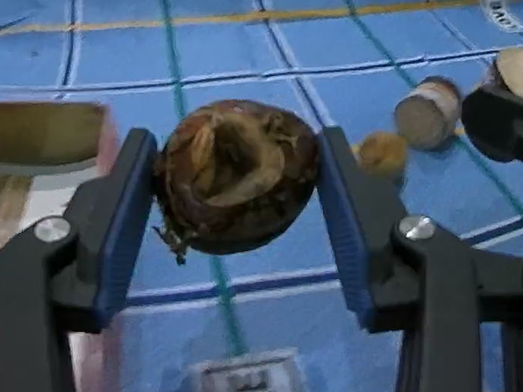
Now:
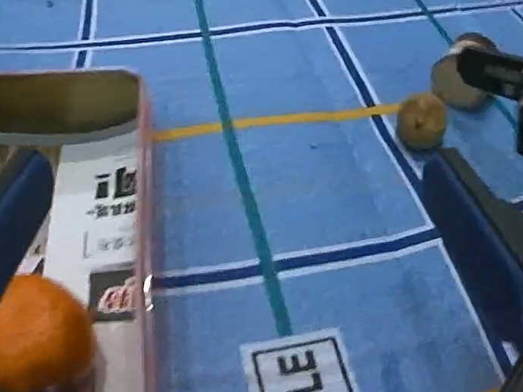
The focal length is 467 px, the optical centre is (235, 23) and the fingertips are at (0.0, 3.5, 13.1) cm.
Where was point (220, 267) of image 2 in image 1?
[177, 289]
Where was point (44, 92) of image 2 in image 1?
[24, 123]
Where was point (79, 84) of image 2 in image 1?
[57, 115]
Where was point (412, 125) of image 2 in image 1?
[372, 161]
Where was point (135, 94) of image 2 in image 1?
[104, 127]
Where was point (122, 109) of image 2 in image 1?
[92, 142]
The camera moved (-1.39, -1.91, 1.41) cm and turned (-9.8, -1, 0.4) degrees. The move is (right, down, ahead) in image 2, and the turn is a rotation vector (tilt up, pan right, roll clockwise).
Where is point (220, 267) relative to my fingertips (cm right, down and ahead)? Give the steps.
Match in image 1: (177, 289)
Lens distortion: too large to triangulate
Depth: about 16.7 cm
Right of the camera: about -0.6 cm
Down from the camera: about 9.7 cm
From the fingertips = (right, down, depth) - fingertips = (-0.6, 9.7, 16.7) - (0.0, 3.5, 13.1) = (-0.6, 6.2, 3.6) cm
Between the fingers? no
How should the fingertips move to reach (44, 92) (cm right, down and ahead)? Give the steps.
Match in image 1: (24, 123)
Lens distortion: too large to triangulate
Depth: about 20.2 cm
Right of the camera: about -8.8 cm
Down from the camera: about 3.2 cm
From the fingertips = (right, down, depth) - fingertips = (-8.8, 3.2, 20.2) - (0.0, 3.5, 13.1) = (-8.8, -0.3, 7.1) cm
Between the fingers? no
